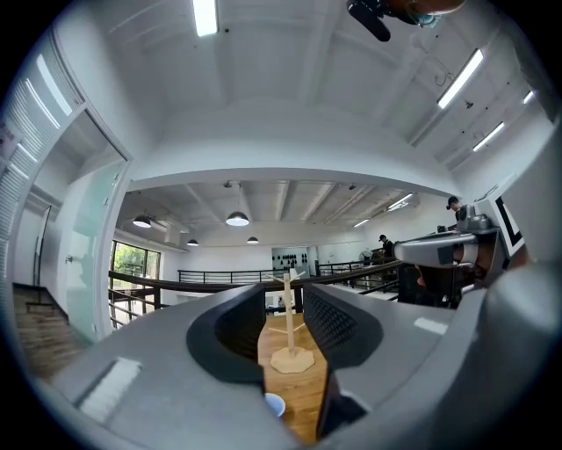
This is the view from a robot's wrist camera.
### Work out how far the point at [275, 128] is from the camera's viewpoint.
The distance between the lens and the point at [275, 128] is 163 cm.

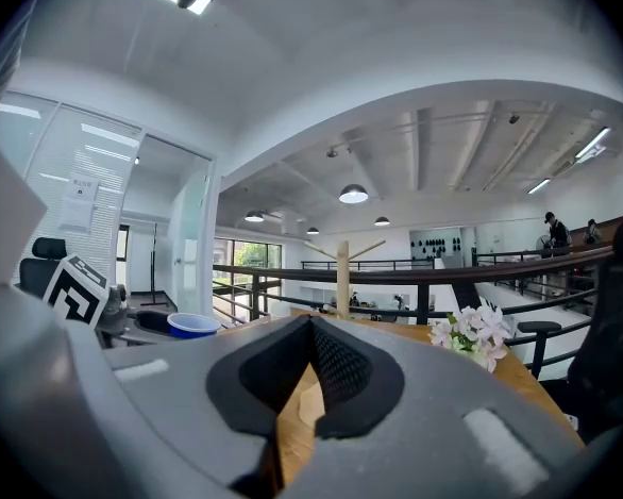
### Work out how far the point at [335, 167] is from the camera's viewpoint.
The distance between the lens and the point at [335, 167] is 394 cm.

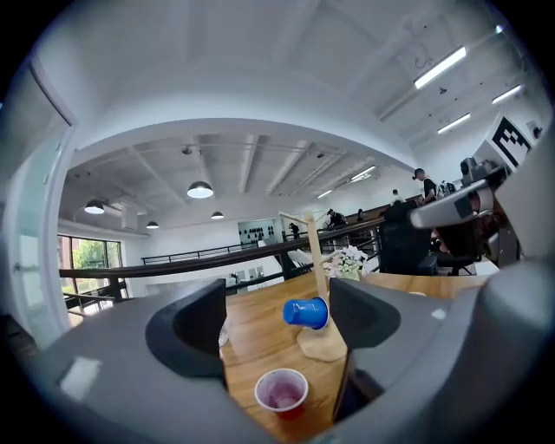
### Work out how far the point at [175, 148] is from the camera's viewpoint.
The distance between the lens and the point at [175, 148] is 247 cm.

